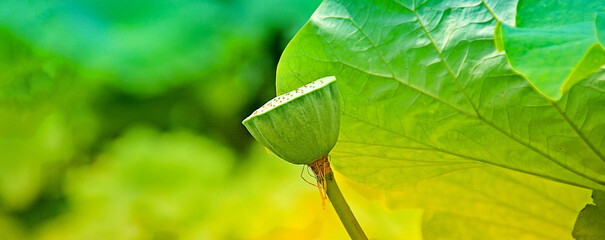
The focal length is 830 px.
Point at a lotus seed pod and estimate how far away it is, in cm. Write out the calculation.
Location: (299, 122)
Edge pixels: (259, 141), (339, 102)
Apparent size = sqrt((339 - 259)**2 + (141 - 102)**2) = 89 px
Physical size ~ 8.1 cm
Depth = focal length * physical size / apparent size = 830 * 8.1 / 89 = 75.5 cm
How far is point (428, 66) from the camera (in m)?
0.843
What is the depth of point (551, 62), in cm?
75.4
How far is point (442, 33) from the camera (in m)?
0.832
